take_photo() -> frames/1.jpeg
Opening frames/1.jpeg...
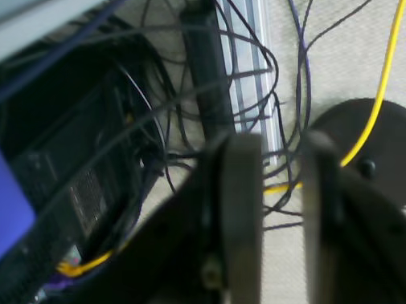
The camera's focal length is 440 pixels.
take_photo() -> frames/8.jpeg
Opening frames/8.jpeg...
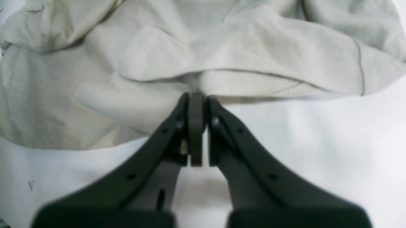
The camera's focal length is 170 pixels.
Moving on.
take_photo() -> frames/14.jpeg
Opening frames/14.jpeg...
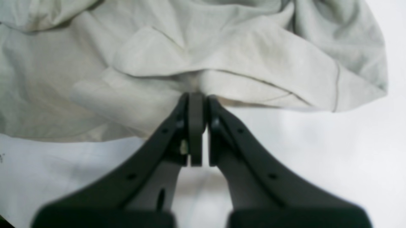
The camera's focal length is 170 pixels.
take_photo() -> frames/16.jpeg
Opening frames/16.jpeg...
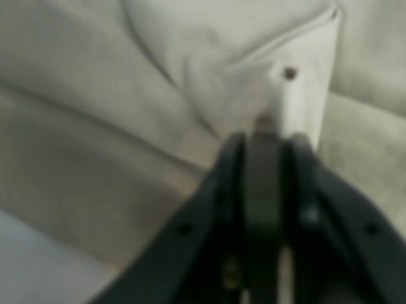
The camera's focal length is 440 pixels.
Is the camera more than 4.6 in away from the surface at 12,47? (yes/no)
yes

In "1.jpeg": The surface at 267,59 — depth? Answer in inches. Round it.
About 26 in from the camera.

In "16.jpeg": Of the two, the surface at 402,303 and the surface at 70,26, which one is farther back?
My answer is the surface at 70,26.

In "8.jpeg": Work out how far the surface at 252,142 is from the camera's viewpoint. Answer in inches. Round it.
About 3 in.

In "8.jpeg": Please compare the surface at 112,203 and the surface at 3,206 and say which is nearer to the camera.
The surface at 112,203 is the nearer one.

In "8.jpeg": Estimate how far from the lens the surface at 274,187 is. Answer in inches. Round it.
Approximately 2 in.

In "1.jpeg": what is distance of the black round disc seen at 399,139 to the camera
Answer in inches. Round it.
Maybe 26 in.

